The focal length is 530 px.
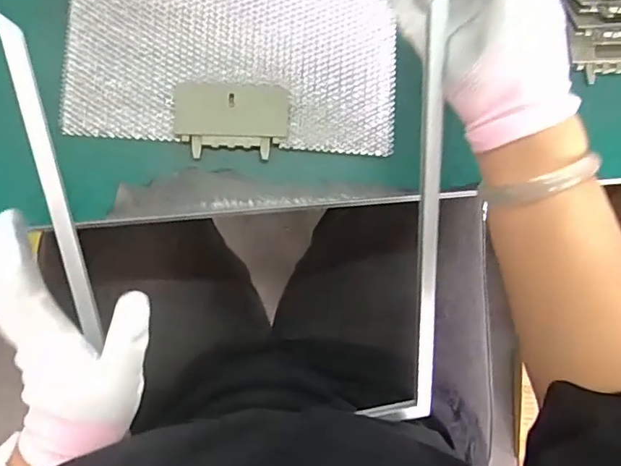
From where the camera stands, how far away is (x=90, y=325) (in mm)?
388

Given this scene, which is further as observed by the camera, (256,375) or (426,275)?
(256,375)

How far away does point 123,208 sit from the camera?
0.412m

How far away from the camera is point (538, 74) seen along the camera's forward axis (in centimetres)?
32.3

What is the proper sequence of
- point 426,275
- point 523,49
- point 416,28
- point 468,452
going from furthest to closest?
point 468,452, point 426,275, point 416,28, point 523,49

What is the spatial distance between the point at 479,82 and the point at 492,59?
0.049 ft

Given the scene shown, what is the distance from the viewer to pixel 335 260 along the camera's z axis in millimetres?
567

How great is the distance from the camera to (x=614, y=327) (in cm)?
33.5

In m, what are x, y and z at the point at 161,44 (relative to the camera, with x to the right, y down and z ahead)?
(-0.115, -0.145, 0.427)

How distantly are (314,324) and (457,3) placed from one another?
337 millimetres

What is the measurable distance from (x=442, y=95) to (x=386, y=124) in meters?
0.074

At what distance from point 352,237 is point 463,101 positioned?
23.9 centimetres

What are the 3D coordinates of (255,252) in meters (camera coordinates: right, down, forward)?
(-0.113, 0.041, 1.109)

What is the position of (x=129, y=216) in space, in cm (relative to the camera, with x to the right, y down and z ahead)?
(-13.7, -1.2, 41.2)

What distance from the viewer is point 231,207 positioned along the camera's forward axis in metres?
0.420

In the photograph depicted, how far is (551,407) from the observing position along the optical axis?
0.328 metres

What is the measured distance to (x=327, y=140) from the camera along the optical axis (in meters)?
0.426

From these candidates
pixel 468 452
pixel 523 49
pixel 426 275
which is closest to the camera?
pixel 523 49

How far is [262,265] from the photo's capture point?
110.5cm

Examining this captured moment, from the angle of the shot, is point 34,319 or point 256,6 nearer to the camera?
point 34,319

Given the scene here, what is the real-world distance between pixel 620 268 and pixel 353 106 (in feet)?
0.740

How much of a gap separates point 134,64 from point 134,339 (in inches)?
8.46
